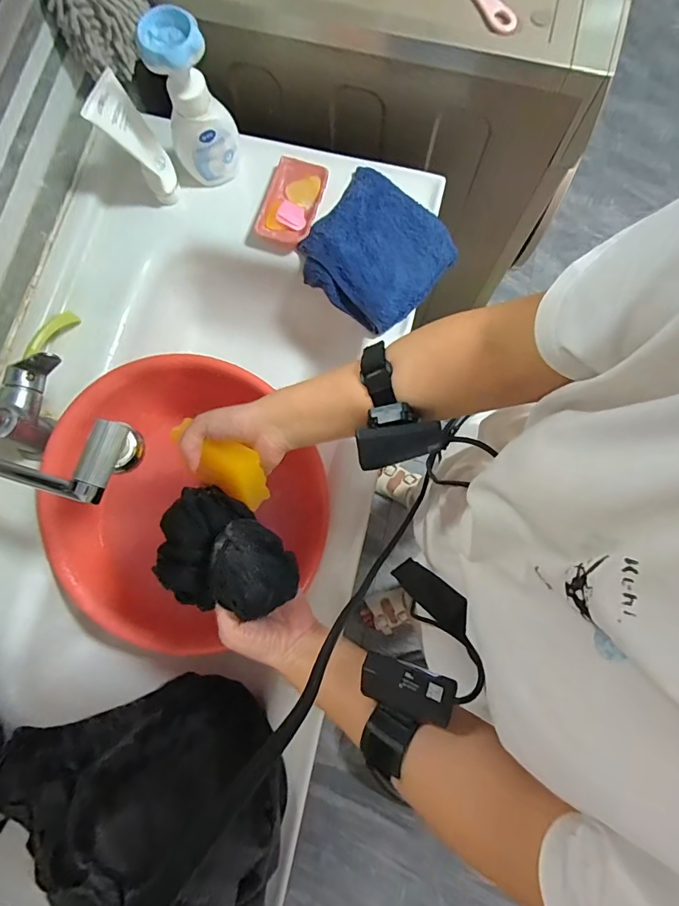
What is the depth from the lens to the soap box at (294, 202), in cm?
64.5
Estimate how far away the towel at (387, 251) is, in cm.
63.0
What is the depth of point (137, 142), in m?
0.57
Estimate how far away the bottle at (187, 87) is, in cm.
57.8
